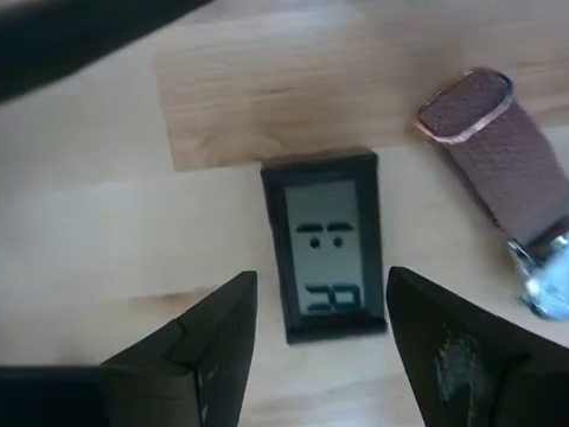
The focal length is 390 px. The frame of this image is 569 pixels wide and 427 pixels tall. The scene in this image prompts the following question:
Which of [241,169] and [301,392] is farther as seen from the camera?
[301,392]

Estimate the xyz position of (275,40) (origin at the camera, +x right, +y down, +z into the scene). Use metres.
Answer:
(-0.003, -0.052, 0.116)

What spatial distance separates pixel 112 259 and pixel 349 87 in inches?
3.95

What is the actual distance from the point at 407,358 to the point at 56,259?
0.398 ft

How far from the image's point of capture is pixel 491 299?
0.142 metres

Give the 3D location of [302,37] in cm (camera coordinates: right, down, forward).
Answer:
(0.6, -5.3, 11.5)

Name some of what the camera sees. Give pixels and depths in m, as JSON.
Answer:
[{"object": "small black digital clock", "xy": [324, 260], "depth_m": 0.123}, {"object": "wristwatch", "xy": [542, 212], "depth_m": 0.115}]

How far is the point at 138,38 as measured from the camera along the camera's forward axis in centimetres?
11.6

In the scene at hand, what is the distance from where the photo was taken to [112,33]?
0.115m

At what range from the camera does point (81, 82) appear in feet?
0.392

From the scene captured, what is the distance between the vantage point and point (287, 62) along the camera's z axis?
0.117 meters

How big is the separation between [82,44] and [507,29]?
12.9 cm

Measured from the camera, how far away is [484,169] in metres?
0.111

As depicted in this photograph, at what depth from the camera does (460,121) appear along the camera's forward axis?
4.28 inches

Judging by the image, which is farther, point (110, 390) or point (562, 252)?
point (562, 252)

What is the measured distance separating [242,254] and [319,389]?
2.61 inches

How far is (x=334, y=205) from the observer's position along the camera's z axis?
0.387ft

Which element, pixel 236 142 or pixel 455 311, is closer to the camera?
pixel 455 311
